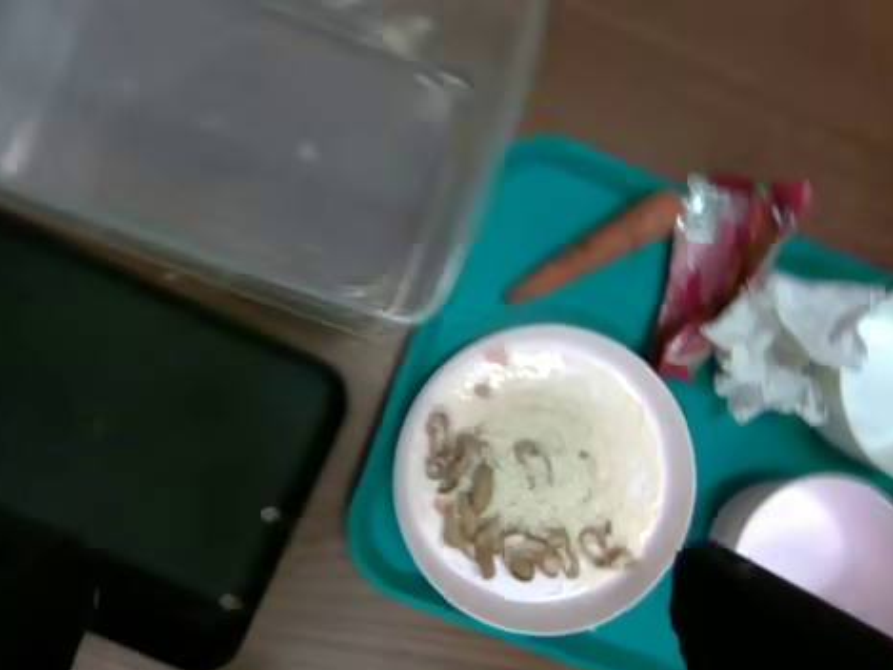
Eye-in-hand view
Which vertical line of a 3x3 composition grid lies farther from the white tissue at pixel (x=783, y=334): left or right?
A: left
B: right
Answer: A
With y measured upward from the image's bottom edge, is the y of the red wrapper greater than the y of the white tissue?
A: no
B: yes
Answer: B
